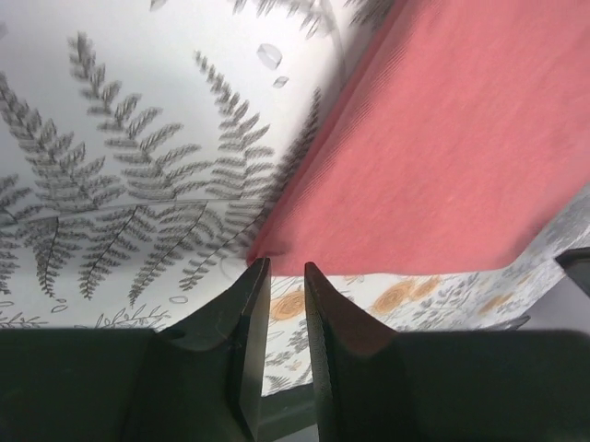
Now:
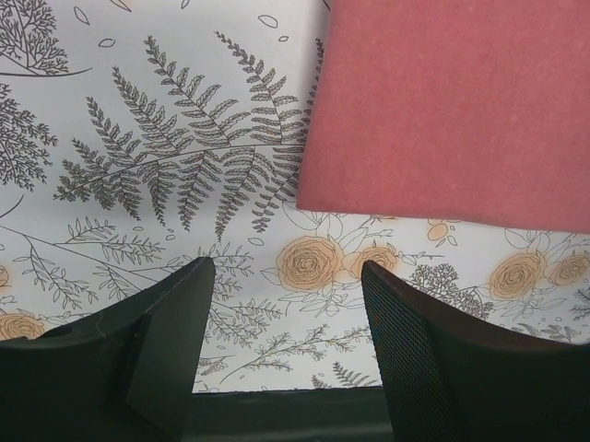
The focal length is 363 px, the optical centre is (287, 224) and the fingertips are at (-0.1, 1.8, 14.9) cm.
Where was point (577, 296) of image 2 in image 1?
[421, 305]
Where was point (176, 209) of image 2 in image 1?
[76, 275]
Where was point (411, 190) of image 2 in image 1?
[359, 255]
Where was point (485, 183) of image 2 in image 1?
[414, 248]
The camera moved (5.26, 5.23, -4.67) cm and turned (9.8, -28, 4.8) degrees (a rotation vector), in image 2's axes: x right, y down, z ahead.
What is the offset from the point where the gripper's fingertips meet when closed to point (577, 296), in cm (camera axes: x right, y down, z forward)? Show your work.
Same point in image 1: (421, 305)
Lens distortion: small
Corrected for the turn = (421, 305) rotated by (-9.8, 28, -4.8) degrees = (732, 399)
Parallax in x = 732 - 577 = 155 px
Pixels from centre = 732 - 287 = 445 px
Depth = (focal length * move right - pixels from centre * move ahead) / parallax = (363 * 5.26 - 445 * (-4.67)) / 155 = (1909.38 - (-2078.15)) / 155 = 3987.53 / 155 = 25.7 cm
Right of the camera ~ 20.9 cm
Down from the camera ~ 5.2 cm
From the fingertips = (right, down, depth) - fingertips = (20.9, 5.2, 25.7) - (-0.1, 1.8, 14.9) = (21.0, 3.4, 10.8) cm
Would the fingertips close on that exact spot? no
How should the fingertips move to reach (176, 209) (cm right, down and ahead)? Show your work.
Same point in image 1: (76, 275)
Lens distortion: small
Corrected for the turn = (76, 275) rotated by (-9.8, 28, -4.8) degrees = (276, 339)
Parallax in y = 339 - 209 = 130 px
Pixels from centre = 339 - 224 = 115 px
Depth = (focal length * move down - pixels from centre * move ahead) / parallax = (363 * 5.23 - 115 * (-4.67)) / 130 = (1898.49 - (-537.05)) / 130 = 2435.54 / 130 = 18.7 cm
Right of the camera = (x - centre x) * depth / focal length = (176 - 287) * 18.7 / 363 = -5.7 cm
Down from the camera = (y - centre y) * depth / focal length = (209 - 224) * 18.7 / 363 = -0.8 cm
From the fingertips = (right, down, depth) - fingertips = (-5.7, -0.8, 18.7) - (-0.1, 1.8, 14.9) = (-5.6, -2.6, 3.8) cm
Would the fingertips close on that exact spot? no
